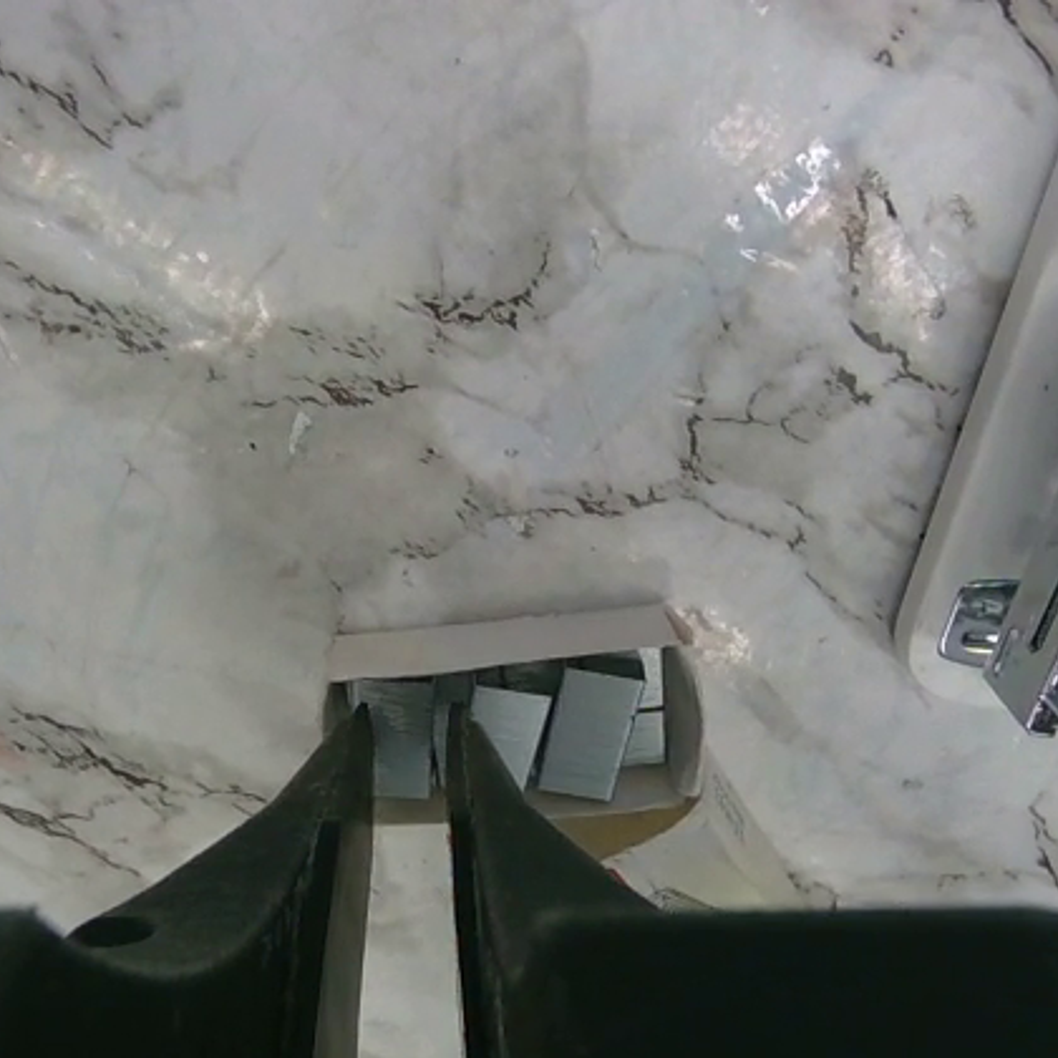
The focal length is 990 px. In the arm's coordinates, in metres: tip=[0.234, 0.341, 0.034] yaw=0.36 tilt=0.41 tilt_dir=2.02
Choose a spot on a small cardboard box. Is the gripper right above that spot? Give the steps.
Small cardboard box: at (563, 636)
Going straight down, the gripper lands at: (412, 715)
Gap right in the picture ≈ 0.023 m
Gap up in the picture ≈ 0.011 m
Picture right, in the arm's axes = (cos(yaw), sin(yaw)) = (cos(0.36), sin(0.36)) = (0.936, 0.352)
Picture up, in the arm's axes = (-sin(yaw), cos(yaw)) = (-0.352, 0.936)
Move = gap right × picture right + gap up × picture up = 0.023 × (0.936, 0.352) + 0.011 × (-0.352, 0.936) = (0.018, 0.018) m
New position = tip + move = (0.234, 0.341) + (0.018, 0.018) = (0.252, 0.359) m
Length of the move = √(0.018² + 0.018²) = 0.025 m
Lined up (within 0.02 m)? 0.025 ≥ 0.02, so no
